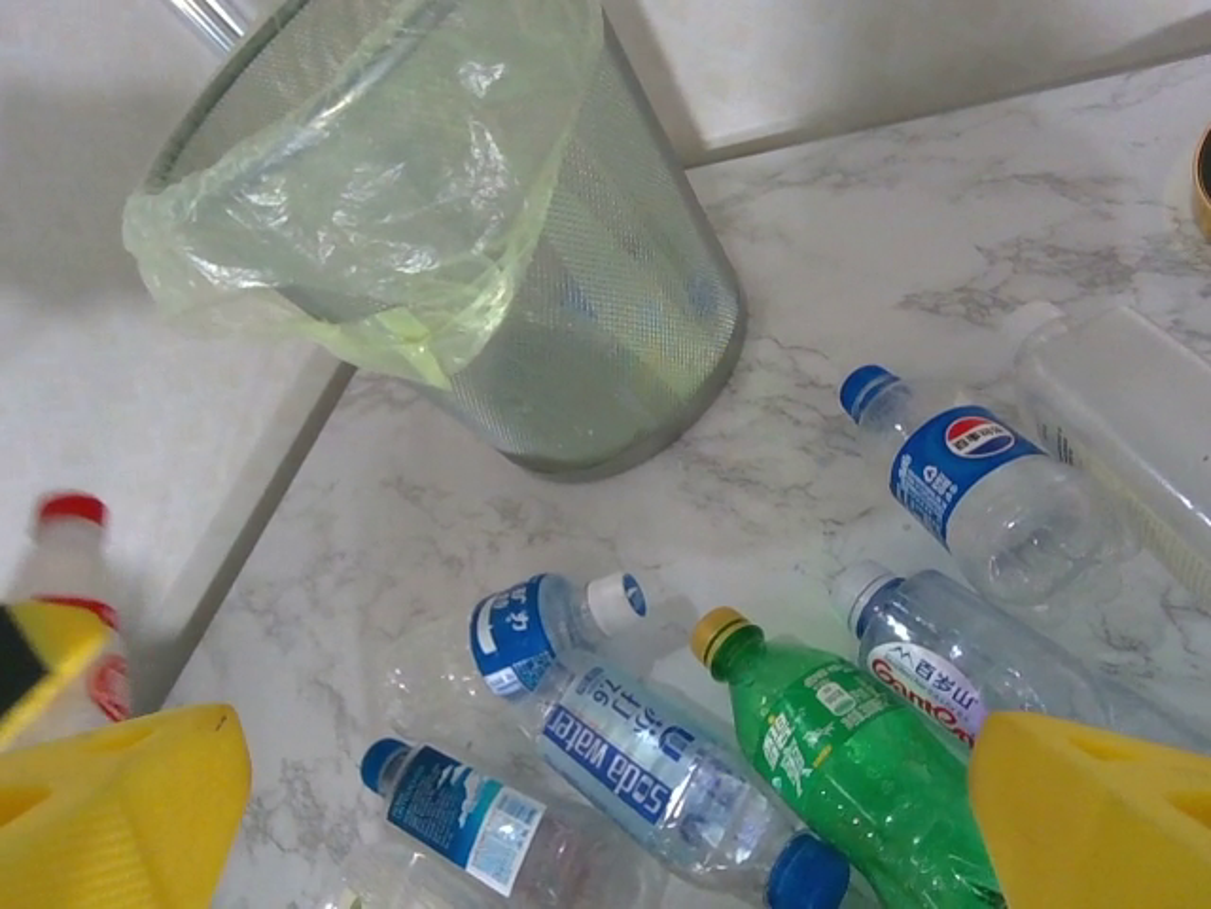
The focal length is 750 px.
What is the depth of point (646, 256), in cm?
40.4
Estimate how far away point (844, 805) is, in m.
0.269
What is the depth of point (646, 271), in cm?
40.7
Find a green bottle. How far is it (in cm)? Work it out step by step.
Pixel: (854, 758)
Endpoints: (798, 814), (912, 706)
Size in pixels = √((912 − 798)² + (814 − 706)²) = 157 px
True size ≈ 6.0 cm
Depth = focal length × true size / size in pixels = 750 × 6.0 / 157 = 28.7 cm
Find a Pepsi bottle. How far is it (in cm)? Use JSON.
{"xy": [965, 464], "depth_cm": 30.7}
